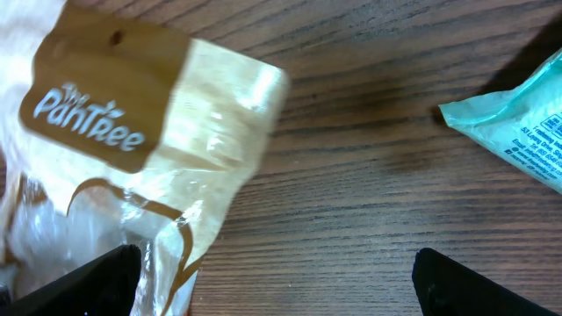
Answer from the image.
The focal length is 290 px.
**If the beige PanTree pouch at pixel <139, 109> were nudged slightly to the left from the camera's view, would the beige PanTree pouch at pixel <139, 109> and the packet at pixel <510, 119> end up closer together or further apart?**
further apart

**For someone being photographed and looking back at this camera, is the packet at pixel <510, 119> on their right or left?**
left

**Suppose we store range-from-camera for the packet at pixel <510, 119> and the beige PanTree pouch at pixel <139, 109>. Which gets the maximum of the two ranges, the packet at pixel <510, 119> or the beige PanTree pouch at pixel <139, 109>?**
the beige PanTree pouch

**The beige PanTree pouch at pixel <139, 109> gets reached by a sideways scan starting at the image centre if the scan goes which way, right or left?**
left

